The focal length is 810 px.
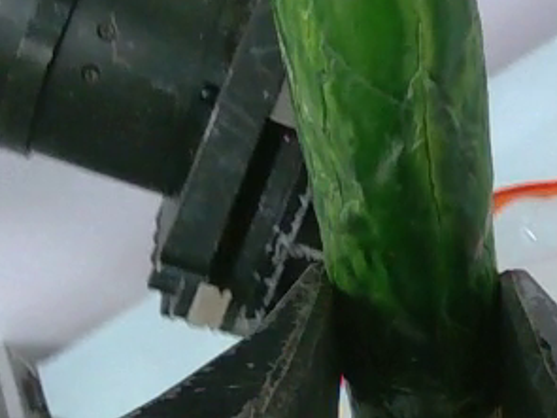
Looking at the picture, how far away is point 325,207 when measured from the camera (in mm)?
125

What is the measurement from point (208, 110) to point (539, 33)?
0.685 metres

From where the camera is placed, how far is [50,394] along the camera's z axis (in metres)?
0.650

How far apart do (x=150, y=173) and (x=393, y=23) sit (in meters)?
0.097

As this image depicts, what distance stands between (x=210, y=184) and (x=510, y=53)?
676 mm

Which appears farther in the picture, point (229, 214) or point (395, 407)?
point (229, 214)

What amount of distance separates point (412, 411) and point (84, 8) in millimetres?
107

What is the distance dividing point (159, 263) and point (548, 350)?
3.83 inches

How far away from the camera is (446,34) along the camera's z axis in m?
0.107

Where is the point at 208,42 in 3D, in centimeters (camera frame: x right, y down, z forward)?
(-1.4, -3.5, 17.8)

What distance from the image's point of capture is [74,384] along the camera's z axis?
64.5 centimetres

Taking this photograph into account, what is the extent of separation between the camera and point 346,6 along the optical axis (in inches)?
4.13

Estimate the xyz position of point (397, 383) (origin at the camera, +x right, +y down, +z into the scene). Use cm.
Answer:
(1.9, 2.8, 13.0)

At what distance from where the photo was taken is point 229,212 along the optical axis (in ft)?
0.583

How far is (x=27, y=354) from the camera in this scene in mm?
724

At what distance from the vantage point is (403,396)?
0.131 meters

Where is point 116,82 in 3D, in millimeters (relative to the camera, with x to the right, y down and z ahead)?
(-33, -27, 179)

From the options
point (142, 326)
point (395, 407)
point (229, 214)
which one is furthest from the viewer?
point (142, 326)

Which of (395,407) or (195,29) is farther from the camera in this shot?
(195,29)

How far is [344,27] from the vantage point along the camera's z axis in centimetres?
10.6

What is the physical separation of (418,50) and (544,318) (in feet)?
0.137

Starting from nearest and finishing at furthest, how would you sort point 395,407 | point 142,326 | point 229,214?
point 395,407, point 229,214, point 142,326
